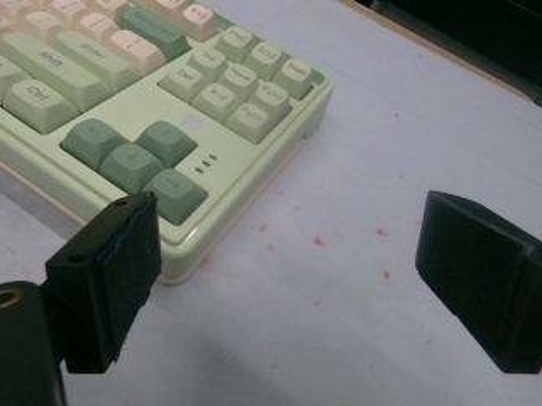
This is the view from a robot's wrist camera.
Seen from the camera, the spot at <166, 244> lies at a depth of 5.1 in.
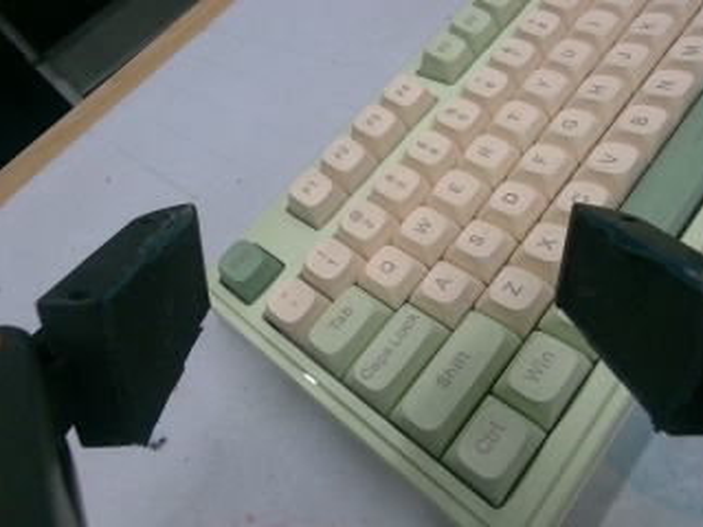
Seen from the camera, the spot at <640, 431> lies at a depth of 5.3 in.
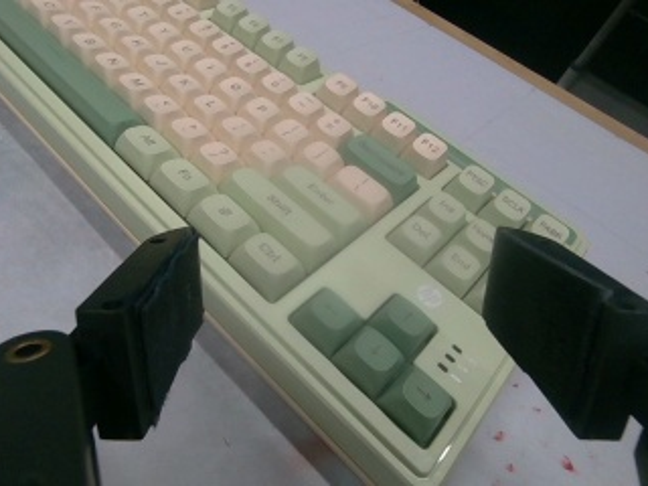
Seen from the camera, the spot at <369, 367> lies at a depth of 5.3 in.
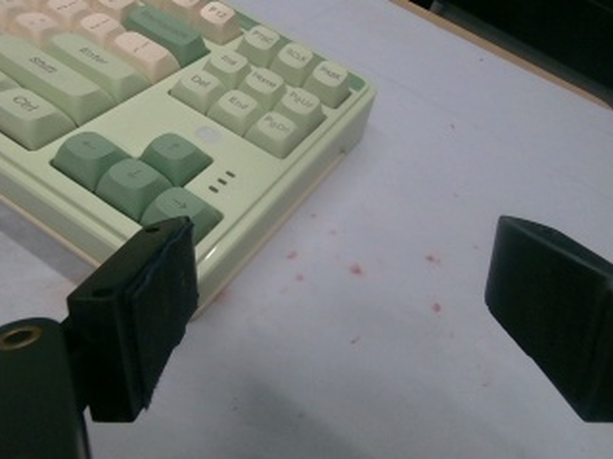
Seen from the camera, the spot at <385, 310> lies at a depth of 6.5 in.
